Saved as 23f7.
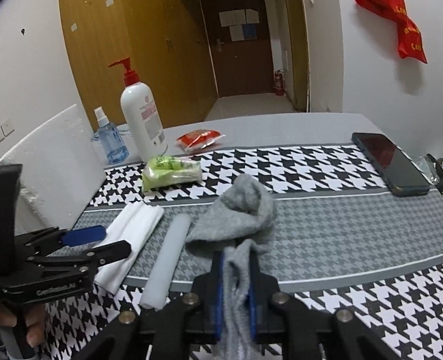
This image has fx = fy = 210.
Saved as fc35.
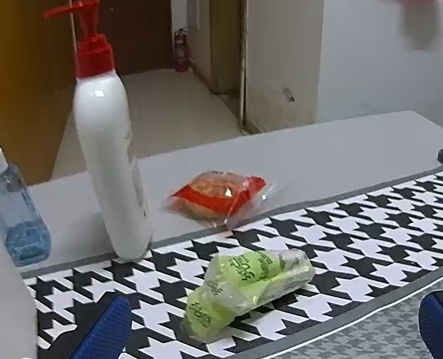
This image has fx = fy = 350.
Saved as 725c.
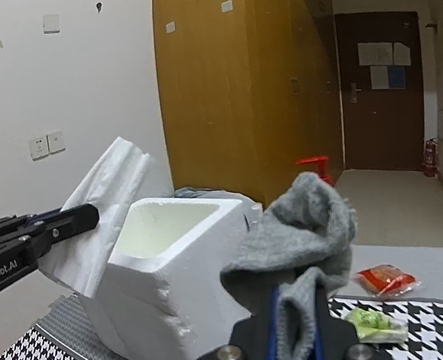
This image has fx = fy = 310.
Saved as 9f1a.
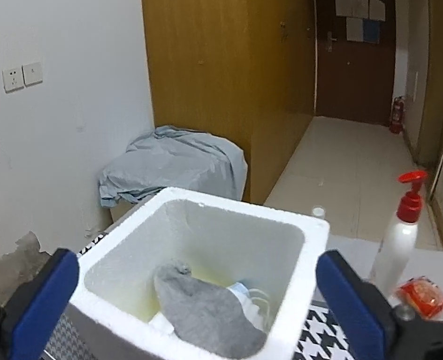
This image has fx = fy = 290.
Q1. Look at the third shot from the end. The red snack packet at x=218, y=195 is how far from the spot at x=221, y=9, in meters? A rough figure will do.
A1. 2.56 metres.

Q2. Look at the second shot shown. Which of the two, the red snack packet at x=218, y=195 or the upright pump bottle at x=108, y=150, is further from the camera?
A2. The red snack packet.

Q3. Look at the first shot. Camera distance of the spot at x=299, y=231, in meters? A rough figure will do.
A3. 0.19 metres.

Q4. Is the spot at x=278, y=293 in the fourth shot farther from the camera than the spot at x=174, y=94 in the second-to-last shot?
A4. Nope.

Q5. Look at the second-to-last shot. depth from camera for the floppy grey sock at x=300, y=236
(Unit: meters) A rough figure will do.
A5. 0.12 metres.

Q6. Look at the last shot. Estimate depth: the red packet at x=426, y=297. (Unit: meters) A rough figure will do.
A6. 0.30 metres.

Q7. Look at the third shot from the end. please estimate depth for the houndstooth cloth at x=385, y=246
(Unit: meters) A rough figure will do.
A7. 0.27 metres.

